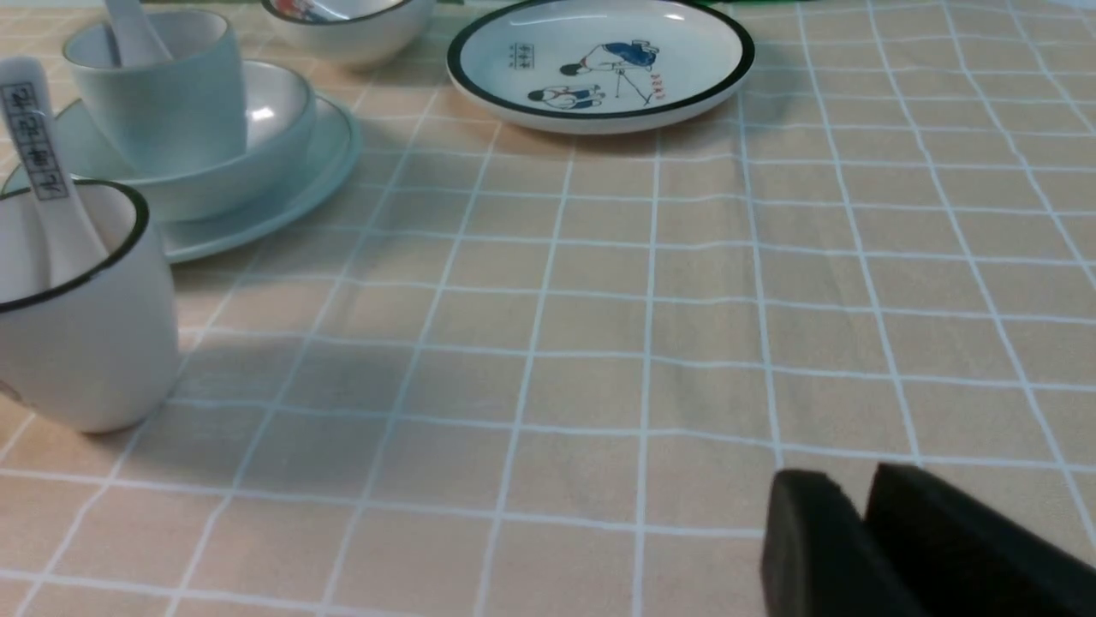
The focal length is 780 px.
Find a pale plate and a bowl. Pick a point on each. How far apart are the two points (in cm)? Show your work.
Pale plate: at (580, 67), depth ≈ 51.3 cm
Bowl: at (352, 32), depth ≈ 47.7 cm
Gap across the image ≈ 14.0 cm
Depth gap = 51.3 − 47.7 = 3.6 cm
Straight-line distance = √(gap across the image² + depth gap²) = √(14.0² + 3.6²) = 14.5 cm
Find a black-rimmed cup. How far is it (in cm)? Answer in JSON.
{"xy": [169, 105], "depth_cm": 34.8}
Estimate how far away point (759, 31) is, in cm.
55.5
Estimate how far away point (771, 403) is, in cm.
30.2
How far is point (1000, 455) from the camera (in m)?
0.280
